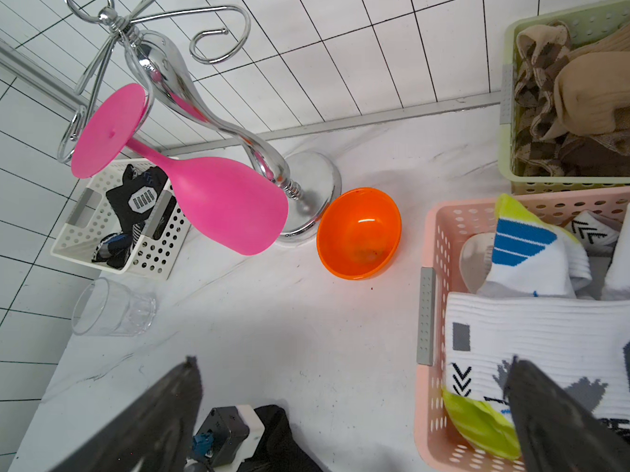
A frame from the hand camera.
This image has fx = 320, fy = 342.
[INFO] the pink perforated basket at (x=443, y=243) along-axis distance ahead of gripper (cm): 22.2
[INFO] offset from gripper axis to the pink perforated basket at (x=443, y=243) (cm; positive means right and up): (9.7, -10.2)
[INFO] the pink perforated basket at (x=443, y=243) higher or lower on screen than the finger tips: higher
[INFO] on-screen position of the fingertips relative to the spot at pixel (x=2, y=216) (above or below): below
